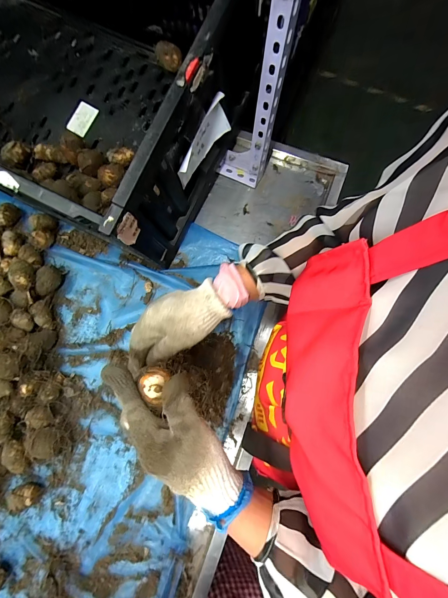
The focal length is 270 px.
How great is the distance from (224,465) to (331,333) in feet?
0.548

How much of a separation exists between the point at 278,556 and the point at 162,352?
8.98 inches

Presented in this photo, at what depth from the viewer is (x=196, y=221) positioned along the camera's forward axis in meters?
0.525

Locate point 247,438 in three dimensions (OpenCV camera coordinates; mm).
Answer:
(32, 194, 378)

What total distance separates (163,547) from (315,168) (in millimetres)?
698

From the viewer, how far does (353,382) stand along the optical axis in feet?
0.622

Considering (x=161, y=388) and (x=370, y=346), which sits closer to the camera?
(x=370, y=346)

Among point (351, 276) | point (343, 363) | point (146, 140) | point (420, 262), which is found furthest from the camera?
point (146, 140)

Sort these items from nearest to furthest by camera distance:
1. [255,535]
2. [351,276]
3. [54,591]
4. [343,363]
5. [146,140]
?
[343,363]
[351,276]
[255,535]
[146,140]
[54,591]

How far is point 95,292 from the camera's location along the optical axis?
0.492 meters

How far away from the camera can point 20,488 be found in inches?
16.29

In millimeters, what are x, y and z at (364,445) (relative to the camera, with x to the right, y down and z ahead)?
(96, 101, 186)

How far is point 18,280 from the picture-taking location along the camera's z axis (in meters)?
0.432

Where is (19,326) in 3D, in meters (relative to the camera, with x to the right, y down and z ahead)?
(-0.330, 0.045, 0.438)

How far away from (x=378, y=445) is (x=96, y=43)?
0.770 m

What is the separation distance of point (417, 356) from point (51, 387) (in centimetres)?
49.1

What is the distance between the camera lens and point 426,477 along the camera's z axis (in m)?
0.154

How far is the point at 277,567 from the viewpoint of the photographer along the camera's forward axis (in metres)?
0.243

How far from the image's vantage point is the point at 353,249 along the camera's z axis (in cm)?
22.2

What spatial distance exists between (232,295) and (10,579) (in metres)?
0.542

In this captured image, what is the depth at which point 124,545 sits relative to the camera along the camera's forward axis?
40.9cm

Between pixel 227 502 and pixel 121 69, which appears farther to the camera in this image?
pixel 121 69

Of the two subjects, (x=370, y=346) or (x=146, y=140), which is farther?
(x=146, y=140)
